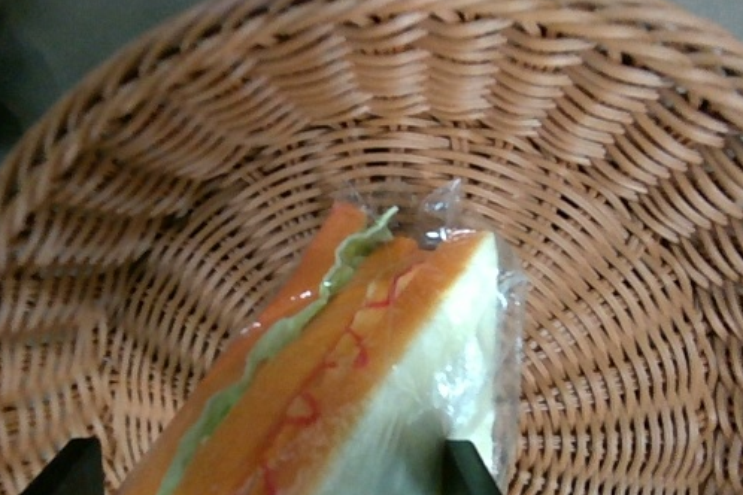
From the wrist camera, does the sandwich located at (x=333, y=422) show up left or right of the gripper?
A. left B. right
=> B. right
